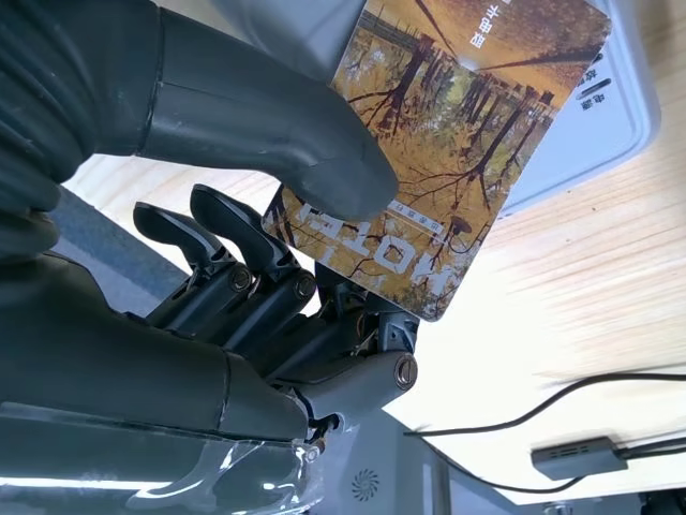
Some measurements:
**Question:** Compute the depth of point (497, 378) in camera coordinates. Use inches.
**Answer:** 12.3 inches

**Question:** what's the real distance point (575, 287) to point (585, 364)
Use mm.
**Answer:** 87 millimetres

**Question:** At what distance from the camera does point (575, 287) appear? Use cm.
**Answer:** 23.6 centimetres

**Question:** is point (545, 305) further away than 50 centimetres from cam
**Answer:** no

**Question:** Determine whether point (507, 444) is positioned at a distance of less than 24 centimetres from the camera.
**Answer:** no

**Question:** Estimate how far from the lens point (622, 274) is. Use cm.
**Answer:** 22.5 centimetres

